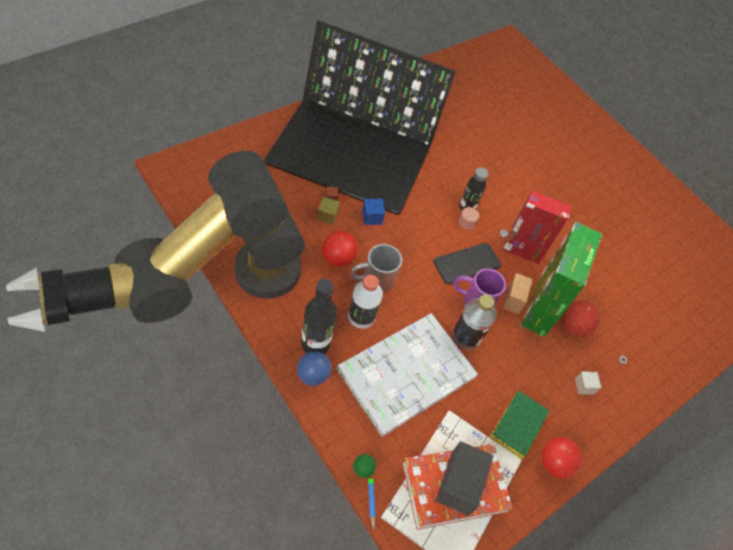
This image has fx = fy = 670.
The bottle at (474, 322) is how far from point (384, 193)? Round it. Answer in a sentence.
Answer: As the crow flies, point (384, 193) to the bottle at (474, 322) is 0.4 meters.
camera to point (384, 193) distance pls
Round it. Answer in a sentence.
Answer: The estimated depth of point (384, 193) from the camera is 1.6 meters.
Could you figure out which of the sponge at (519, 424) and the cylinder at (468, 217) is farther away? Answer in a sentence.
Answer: Looking at the sponge at (519, 424) and the cylinder at (468, 217), the one further back is the cylinder.
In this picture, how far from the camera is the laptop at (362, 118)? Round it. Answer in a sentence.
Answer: The distance between the lens and the laptop at (362, 118) is 1.7 meters.
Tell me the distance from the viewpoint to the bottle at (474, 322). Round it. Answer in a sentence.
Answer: The image puts the bottle at (474, 322) at a depth of 1.3 meters.
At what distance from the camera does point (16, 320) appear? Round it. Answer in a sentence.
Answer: Point (16, 320) sits 1.1 meters from the camera.
